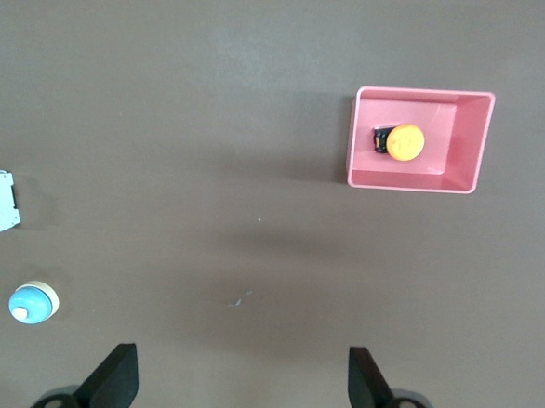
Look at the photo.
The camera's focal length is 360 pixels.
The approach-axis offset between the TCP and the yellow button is 9.1 inches.
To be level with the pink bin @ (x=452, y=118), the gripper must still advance 11.9 inches.
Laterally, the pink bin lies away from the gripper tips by 9.5 inches to the right.
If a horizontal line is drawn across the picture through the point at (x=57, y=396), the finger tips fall above it.
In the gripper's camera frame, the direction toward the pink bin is up.
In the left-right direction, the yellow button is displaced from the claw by 6.2 inches to the right.
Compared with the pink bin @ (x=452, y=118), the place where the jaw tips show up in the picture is lower.
